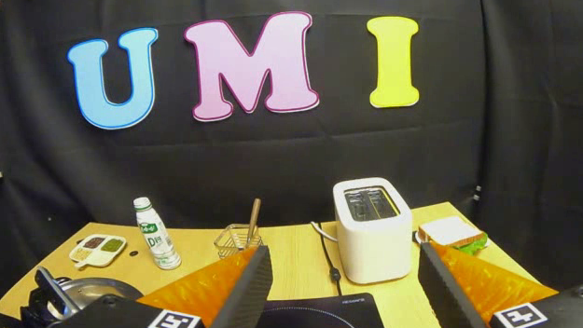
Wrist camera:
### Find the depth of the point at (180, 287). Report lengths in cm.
10.8 cm

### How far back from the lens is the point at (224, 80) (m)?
0.812 m

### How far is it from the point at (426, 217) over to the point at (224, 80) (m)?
0.685 m

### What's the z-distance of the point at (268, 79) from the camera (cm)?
81.6 cm

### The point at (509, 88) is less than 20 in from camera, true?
no

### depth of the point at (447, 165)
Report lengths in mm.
927 mm

